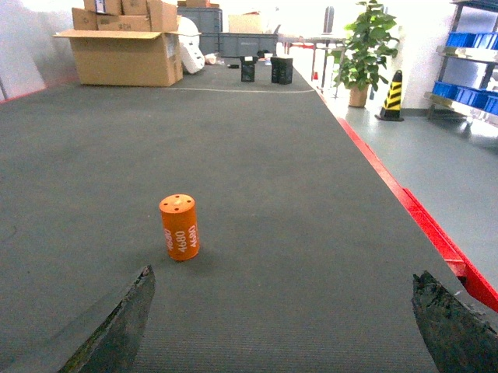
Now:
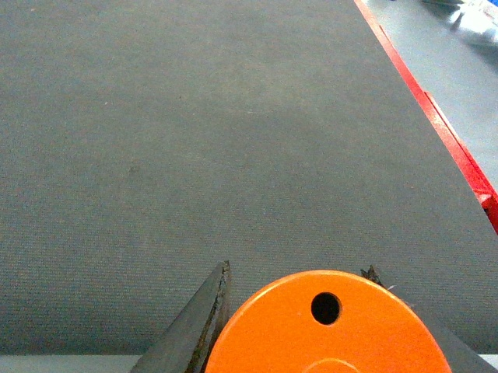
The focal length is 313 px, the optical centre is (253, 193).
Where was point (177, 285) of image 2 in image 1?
[188, 338]
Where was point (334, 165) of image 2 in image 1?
[319, 247]
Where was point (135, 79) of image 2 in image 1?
hidden
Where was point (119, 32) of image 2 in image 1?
[161, 169]
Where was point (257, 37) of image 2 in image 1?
[263, 162]
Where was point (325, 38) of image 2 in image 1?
[318, 157]
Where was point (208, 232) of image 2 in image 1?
[214, 300]
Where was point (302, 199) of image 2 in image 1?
[290, 274]
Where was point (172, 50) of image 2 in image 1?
[198, 177]
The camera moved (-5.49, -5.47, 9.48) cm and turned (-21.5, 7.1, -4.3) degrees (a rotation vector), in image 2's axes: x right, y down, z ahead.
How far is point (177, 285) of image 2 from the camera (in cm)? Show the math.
Match in image 1: (188, 338)
Lens distortion: small
With the camera's turn undone = (188, 338) rotated by (21.5, -7.1, 4.3) degrees = (148, 208)
Disparity in y = 208 - 285 = -77 px
Pixels from centre = 208 - 193 = 15 px
Depth = (focal length * move down - pixels from centre * move ahead) / disparity = (313 * (-5.47) - 15 * 9.48) / (-77) = (-1712.11 - 142.2) / (-77) = -1854.31 / (-77) = 24.1 cm
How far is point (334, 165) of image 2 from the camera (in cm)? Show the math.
Match in image 1: (319, 247)
Lens distortion: small
With the camera's turn undone = (319, 247) rotated by (21.5, -7.1, 4.3) degrees = (279, 131)
Disparity in x = 279 - 334 = -55 px
Pixels from centre = 279 - 253 = 26 px
Depth = (focal length * move right - pixels from centre * move ahead) / disparity = (313 * (-5.49) - 26 * 9.48) / (-55) = (-1718.37 - 246.48) / (-55) = -1964.85 / (-55) = 35.7 cm
